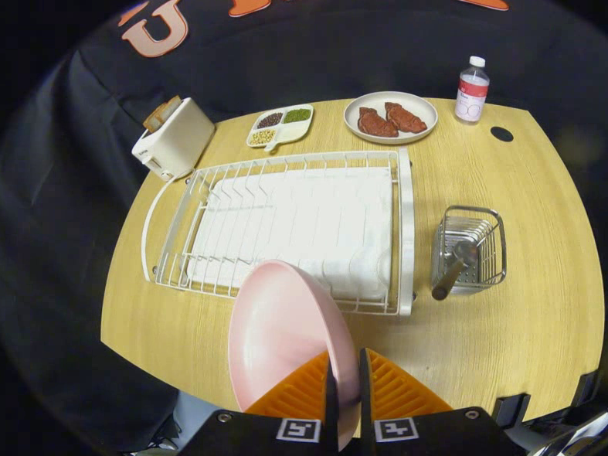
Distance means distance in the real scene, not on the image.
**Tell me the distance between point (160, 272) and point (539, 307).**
It's about 59.2 centimeters.

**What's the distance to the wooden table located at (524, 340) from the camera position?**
Somewhere near 21.0 centimeters.

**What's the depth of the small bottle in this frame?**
33.3 centimeters from the camera.

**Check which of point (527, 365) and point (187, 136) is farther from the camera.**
Point (187, 136) is more distant.

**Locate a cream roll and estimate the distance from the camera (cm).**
This image doesn't seem to have a cream roll in it.

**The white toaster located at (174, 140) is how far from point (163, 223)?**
roughly 21.9 centimeters

